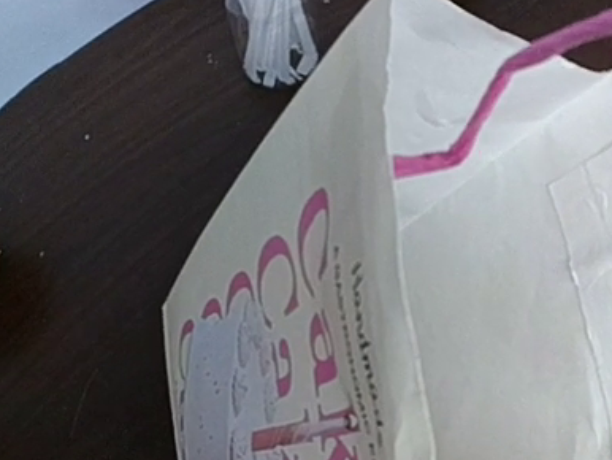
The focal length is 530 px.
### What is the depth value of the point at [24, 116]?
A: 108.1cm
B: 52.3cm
B

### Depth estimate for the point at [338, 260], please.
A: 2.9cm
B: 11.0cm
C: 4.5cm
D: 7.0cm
B

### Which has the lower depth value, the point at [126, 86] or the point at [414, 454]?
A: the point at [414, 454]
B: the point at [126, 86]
A

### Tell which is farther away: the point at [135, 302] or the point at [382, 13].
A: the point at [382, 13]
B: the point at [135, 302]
B

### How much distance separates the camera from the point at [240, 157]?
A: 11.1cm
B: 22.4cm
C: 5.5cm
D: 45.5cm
D

